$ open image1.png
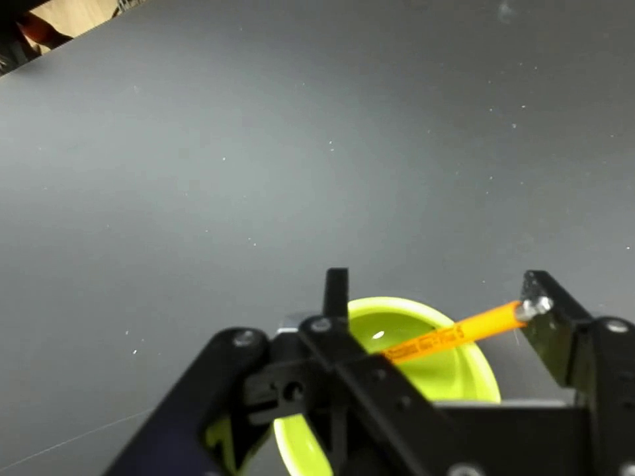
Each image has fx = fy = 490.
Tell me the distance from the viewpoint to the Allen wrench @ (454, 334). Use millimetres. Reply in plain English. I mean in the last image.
It's 167 mm away.

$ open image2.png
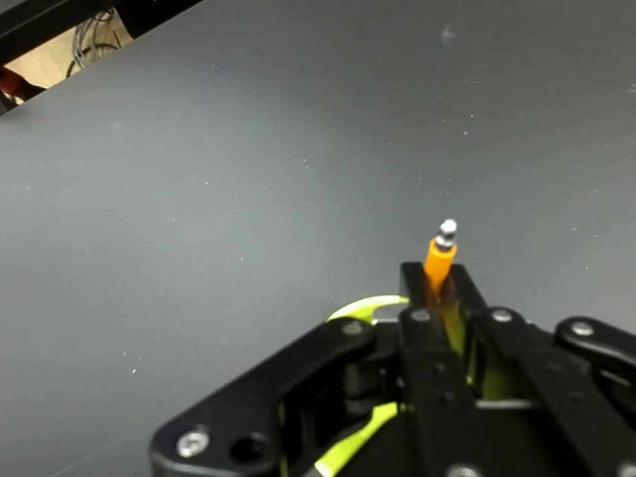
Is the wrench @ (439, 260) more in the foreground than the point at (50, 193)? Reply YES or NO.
YES.

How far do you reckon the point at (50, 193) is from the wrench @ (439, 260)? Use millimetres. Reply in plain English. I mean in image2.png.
I'd say 302 mm.

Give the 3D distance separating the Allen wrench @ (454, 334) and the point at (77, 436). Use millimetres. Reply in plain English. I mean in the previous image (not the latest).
It comes to 257 mm.

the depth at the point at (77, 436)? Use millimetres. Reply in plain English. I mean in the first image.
Looks like 309 mm.

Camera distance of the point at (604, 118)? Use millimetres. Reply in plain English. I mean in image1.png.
271 mm.

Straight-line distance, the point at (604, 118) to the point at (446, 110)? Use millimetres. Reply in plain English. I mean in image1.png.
Estimated: 91 mm.

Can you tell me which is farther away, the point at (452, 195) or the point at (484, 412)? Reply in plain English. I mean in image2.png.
The farther one is the point at (452, 195).

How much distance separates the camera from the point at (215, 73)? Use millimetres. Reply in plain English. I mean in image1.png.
Roughly 319 mm from the viewpoint.

